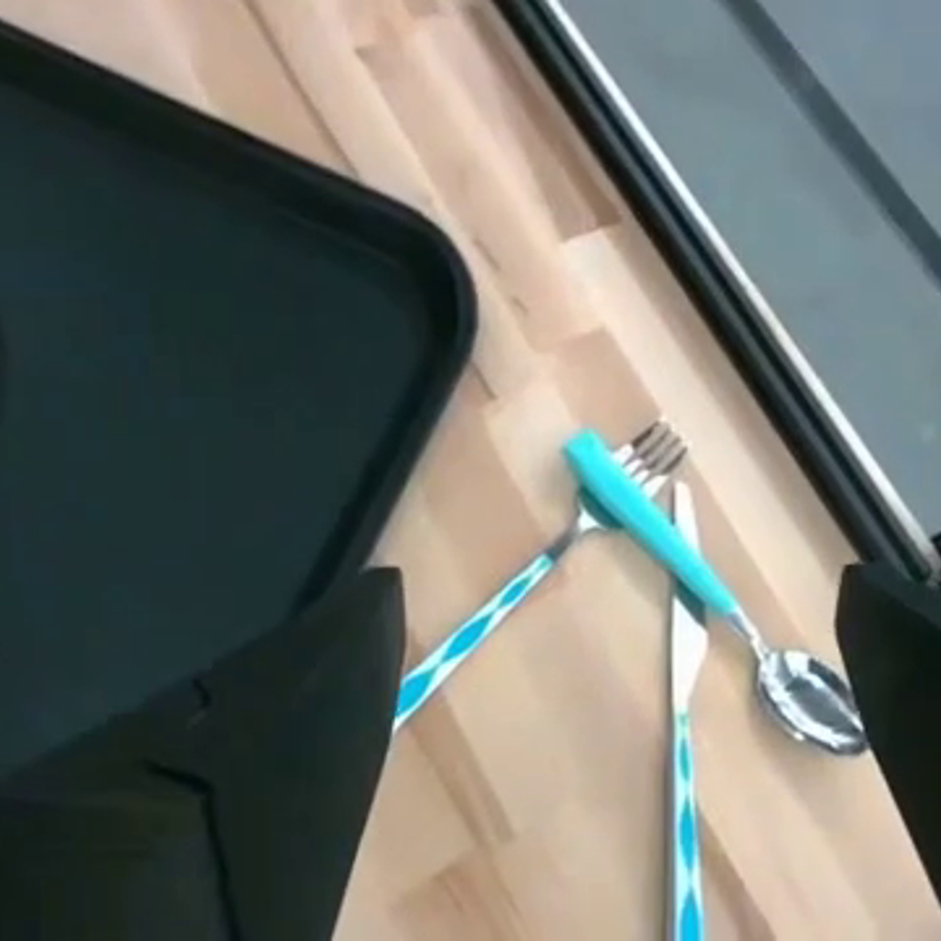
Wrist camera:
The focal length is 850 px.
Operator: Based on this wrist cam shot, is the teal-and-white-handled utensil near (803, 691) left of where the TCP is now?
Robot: no
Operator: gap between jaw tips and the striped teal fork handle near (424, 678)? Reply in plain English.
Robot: The distance separating the striped teal fork handle near (424, 678) from the fingertips is 275 mm.
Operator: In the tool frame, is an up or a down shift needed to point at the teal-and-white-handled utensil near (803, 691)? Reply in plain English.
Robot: For pointing at the teal-and-white-handled utensil near (803, 691), the required vertical shift in the gripper's frame is down.
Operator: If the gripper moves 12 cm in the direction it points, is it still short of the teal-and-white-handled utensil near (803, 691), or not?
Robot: yes
